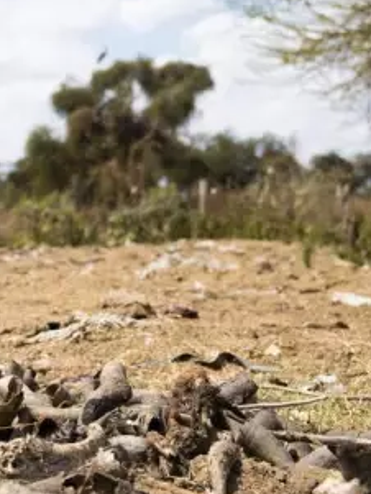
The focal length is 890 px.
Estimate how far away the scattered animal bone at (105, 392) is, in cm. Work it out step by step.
Edges: (79, 418), (132, 387)
Physical size ≈ 22.6 cm
Size in pixels = √((132 − 79)² + (418 − 387)²) = 61 px
Distance = focal length × physical size ÷ size in pixels = 890 × 22.6 ÷ 61 = 329.7 cm
